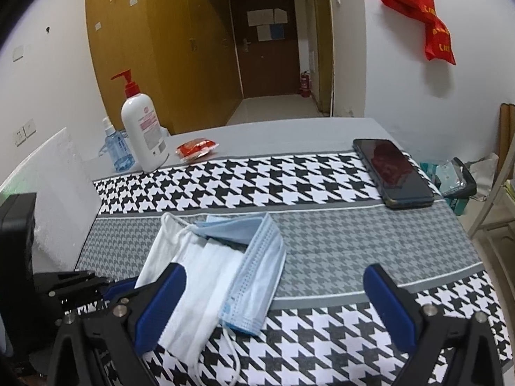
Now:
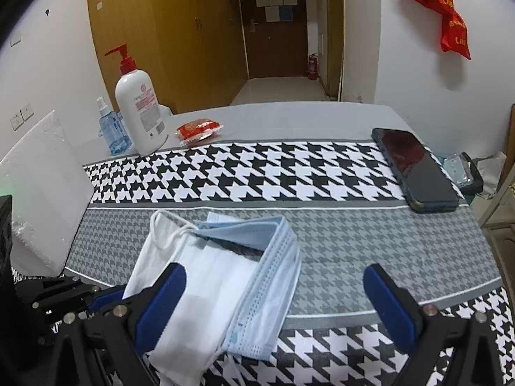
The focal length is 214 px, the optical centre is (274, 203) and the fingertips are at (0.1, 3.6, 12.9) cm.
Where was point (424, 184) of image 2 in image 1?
[400, 185]
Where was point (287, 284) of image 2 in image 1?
[273, 268]
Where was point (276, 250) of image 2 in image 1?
[262, 238]
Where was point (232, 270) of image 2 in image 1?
[229, 262]
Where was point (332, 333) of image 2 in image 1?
[314, 312]
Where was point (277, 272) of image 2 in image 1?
[263, 258]
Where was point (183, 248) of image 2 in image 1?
[187, 246]
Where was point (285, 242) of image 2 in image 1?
[269, 233]
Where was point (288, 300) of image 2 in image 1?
[274, 284]
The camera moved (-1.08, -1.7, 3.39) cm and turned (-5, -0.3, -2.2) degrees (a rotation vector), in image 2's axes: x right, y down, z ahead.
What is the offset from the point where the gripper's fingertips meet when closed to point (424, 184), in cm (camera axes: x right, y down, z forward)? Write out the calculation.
In image 1: (400, 185)
Lens distortion: too large to triangulate
Estimated depth ~ 20.3 cm
Right of the camera ~ 17.5 cm
Down from the camera ~ -2.2 cm
From the fingertips = (right, down, depth) - fingertips = (17.5, -2.2, 20.3) - (0.1, 3.6, 12.9) = (17.4, -5.8, 7.4) cm
If I closed now, would that point be between the fingertips? no
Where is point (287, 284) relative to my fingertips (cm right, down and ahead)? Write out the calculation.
In image 1: (273, 268)
Lens distortion: small
Corrected for the turn = (273, 268) rotated by (5, 0.3, 2.2) degrees = (272, 248)
Disparity in y = 248 - 284 = -36 px
Pixels from centre = 248 - 203 = 45 px
Depth = (focal length * move down - pixels from centre * move ahead) / disparity = (214 * (-1.7) - 45 * 3.39) / (-36) = (-363.8 - 152.55) / (-36) = -516.35 / (-36) = 14.3 cm
Right of the camera ~ 0.9 cm
Down from the camera ~ 5.7 cm
From the fingertips = (right, down, depth) - fingertips = (0.9, 5.7, 14.3) - (0.1, 3.6, 12.9) = (0.8, 2.1, 1.4) cm
If I closed now, would that point be between the fingertips? no
